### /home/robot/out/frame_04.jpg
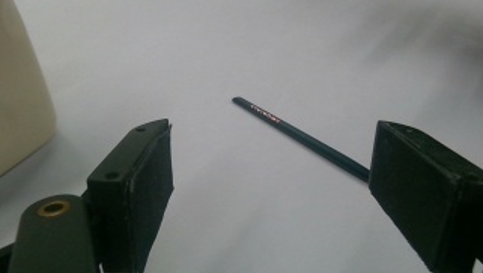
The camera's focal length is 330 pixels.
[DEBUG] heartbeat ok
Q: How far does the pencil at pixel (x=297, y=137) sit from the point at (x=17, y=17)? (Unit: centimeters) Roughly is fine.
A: 17
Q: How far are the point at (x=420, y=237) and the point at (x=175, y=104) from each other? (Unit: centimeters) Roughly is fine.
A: 18
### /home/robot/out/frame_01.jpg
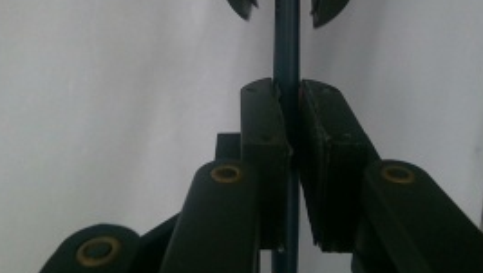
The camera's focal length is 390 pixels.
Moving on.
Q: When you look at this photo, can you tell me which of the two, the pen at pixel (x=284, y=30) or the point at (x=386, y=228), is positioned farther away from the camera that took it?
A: pen at pixel (x=284, y=30)
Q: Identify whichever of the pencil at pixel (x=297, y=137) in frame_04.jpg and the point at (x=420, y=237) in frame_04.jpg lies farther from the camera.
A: pencil at pixel (x=297, y=137) in frame_04.jpg
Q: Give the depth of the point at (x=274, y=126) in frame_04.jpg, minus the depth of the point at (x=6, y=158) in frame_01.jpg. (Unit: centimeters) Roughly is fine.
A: 8
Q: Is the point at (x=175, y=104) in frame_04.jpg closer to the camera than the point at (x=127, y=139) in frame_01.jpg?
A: No.
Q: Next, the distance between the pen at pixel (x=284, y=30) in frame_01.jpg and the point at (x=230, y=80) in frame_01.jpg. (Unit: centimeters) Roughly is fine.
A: 8
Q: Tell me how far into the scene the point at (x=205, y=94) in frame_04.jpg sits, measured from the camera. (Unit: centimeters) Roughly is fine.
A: 24
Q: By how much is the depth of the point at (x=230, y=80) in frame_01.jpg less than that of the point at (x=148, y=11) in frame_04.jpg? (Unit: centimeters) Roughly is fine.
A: 13
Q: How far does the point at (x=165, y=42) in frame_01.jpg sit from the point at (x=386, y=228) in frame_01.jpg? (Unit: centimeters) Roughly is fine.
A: 13
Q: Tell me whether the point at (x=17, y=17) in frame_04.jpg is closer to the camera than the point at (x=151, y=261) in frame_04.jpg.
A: Yes.
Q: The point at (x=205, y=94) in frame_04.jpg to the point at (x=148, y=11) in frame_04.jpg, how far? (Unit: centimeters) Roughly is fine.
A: 11
